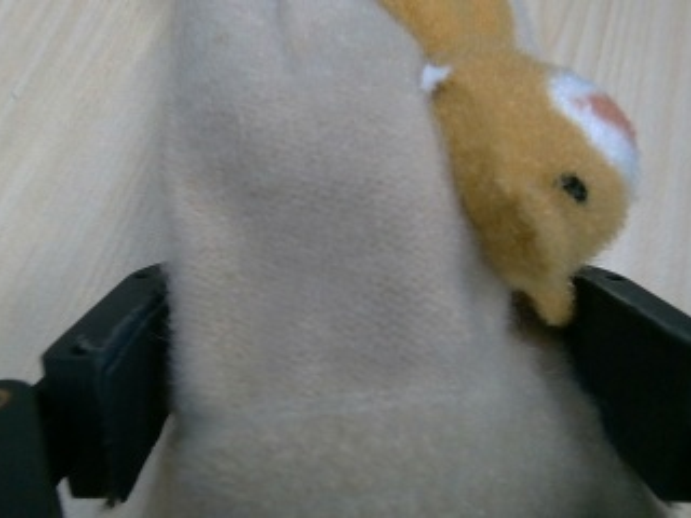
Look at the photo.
The vector from the beige plush glove @ [324, 281] to the surface at [102, 42] has a length of 4.1 in.
The camera is separated from the beige plush glove @ [324, 281] by 2.8 in.
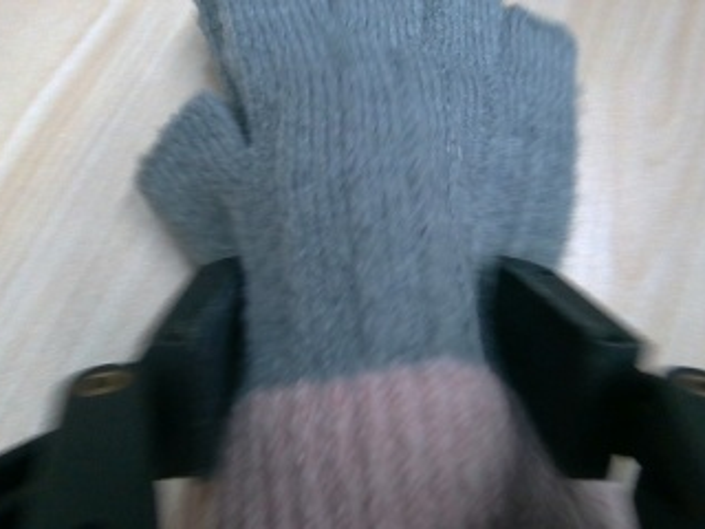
The vector from the glove @ [380, 199] to the surface at [584, 247] has a length of 2.8 in.
The camera is separated from the glove @ [380, 199] by 3.4 in.
